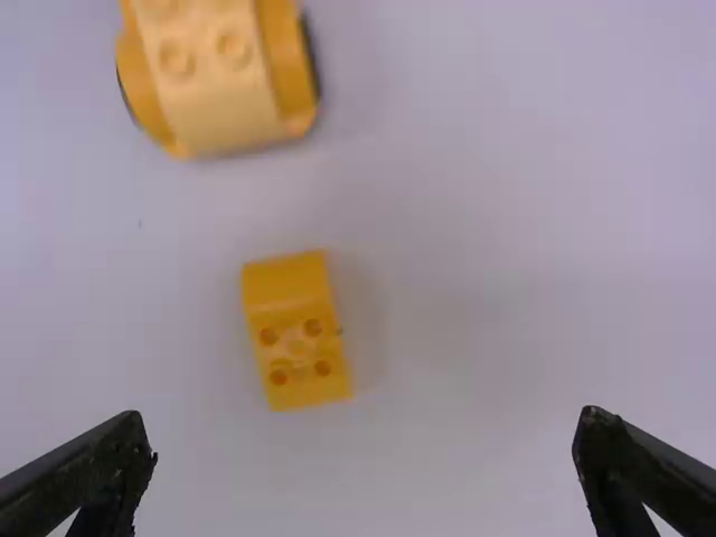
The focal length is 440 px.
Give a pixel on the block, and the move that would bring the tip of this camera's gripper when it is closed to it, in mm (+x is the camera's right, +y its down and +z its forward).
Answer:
[298, 329], offset (-22, -15, 58)

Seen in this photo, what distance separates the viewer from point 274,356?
0.155 metres

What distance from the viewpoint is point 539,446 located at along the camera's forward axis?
196mm

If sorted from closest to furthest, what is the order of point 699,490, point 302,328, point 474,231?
1. point 699,490
2. point 302,328
3. point 474,231

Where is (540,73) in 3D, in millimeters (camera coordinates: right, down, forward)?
(67, -74, 161)

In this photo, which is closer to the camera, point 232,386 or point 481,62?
point 481,62

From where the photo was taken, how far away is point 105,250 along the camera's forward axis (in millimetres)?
166

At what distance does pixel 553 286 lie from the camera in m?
0.180

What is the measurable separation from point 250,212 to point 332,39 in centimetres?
6.9

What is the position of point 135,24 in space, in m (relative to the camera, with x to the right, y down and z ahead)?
(-0.064, -0.071, 0.124)

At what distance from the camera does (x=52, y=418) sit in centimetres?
18.0

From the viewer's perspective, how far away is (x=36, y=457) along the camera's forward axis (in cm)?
18.3

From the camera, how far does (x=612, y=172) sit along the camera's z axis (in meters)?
0.171

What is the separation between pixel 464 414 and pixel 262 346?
95 millimetres

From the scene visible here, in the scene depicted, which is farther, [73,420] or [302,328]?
[73,420]

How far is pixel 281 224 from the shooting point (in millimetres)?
168

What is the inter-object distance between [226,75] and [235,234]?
0.063 m

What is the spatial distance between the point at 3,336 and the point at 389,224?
0.158 metres
